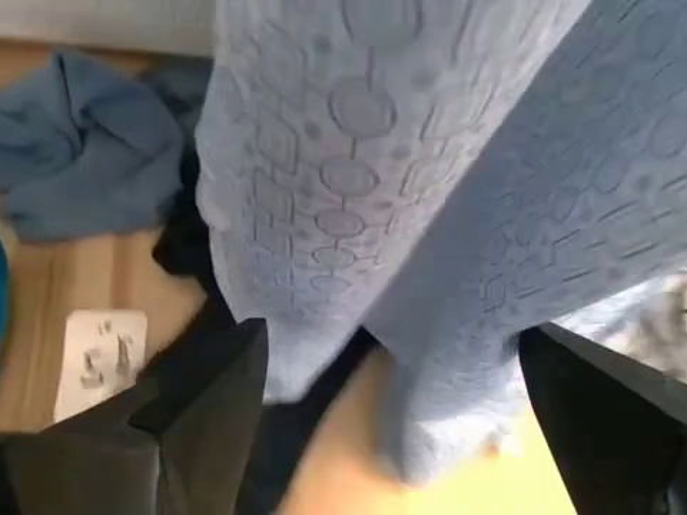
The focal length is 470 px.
Query: Please tell me the depth of the point at x=198, y=319 as seen from the camera.
A) 14.2 cm
B) 6.1 cm
C) 9.3 cm
D) 21.6 cm
Result: D
Query: Find the distance between the point at x=613, y=492 and the camera.
A) 11.7 cm
B) 7.4 cm
Result: B
Query: camera to the point at x=663, y=481 distance pls
A) 10.3 cm
B) 6.3 cm
Result: B
Query: Tell me which of the point at x=108, y=391 and the point at x=671, y=484 sits nearer to the lens.
A) the point at x=108, y=391
B) the point at x=671, y=484
Result: B
Query: which is nearer, the point at x=202, y=455 or the point at x=216, y=295
A) the point at x=202, y=455
B) the point at x=216, y=295
Result: A
Query: Roughly how far is the point at x=613, y=492 from the point at x=216, y=295 in the actual scene?
A) 175.5 cm
B) 82.4 cm
C) 38.7 cm
D) 18.1 cm
Result: D
Query: What's the length of the vector from the point at x=671, y=484 to the point at x=198, y=319?
A) 58.1 cm
B) 27.7 cm
C) 19.1 cm
D) 40.1 cm
Result: C
